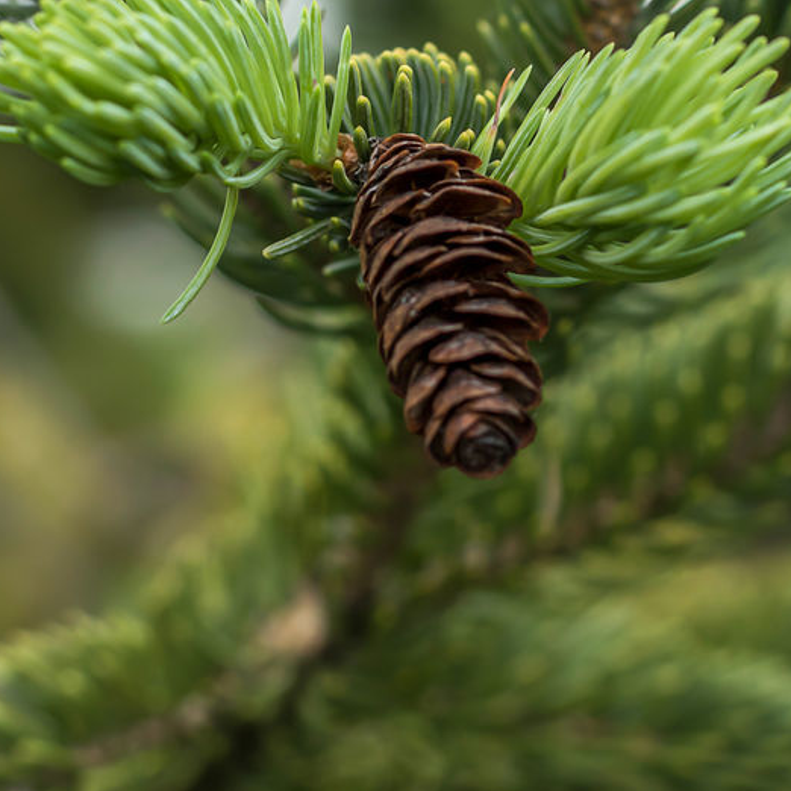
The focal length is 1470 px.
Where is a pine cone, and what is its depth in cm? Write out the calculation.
Location: (450, 300)
Opposite edges: (406, 134), (493, 475)
Size in pixels = √((493 - 406)² + (475 - 134)²) = 352 px
Physical size ≈ 4.5 cm
Distance from the camera = focal length × physical size / size in pixels = 1470 × 4.5 / 352 = 18.8 cm
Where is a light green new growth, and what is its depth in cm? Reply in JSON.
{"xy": [167, 82], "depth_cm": 17.9}
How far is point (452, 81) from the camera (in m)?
0.223
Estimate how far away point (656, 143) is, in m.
0.180
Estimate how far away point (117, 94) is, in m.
0.174
